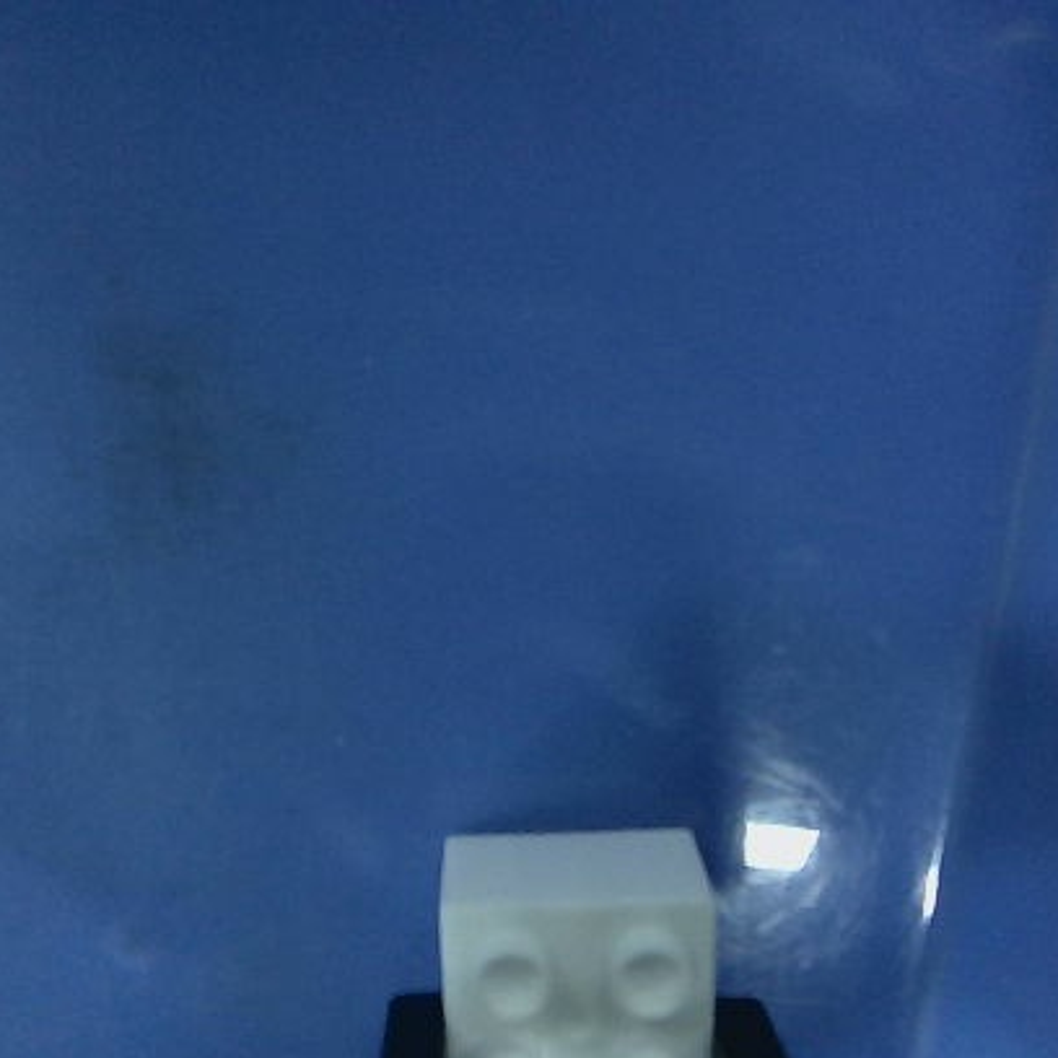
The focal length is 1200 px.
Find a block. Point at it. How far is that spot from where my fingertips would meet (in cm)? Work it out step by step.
Where the fingertips would meet: at (587, 1057), depth ≈ 16.0 cm
Block: at (576, 934), depth ≈ 13.9 cm
Ahead = object depth − fingertip depth = 13.9 − 16.0 = -2.1 cm
Right of the fingertips ≈ -0.3 cm
Down from the fingertips ≈ -2.2 cm
Total distance = √(ahead² + right² + down²) = √((-2.1)² + (-0.3)² + (-2.2)²) = 3.1 cm
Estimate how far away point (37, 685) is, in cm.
14.7
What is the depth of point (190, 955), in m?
0.16
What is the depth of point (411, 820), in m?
0.15
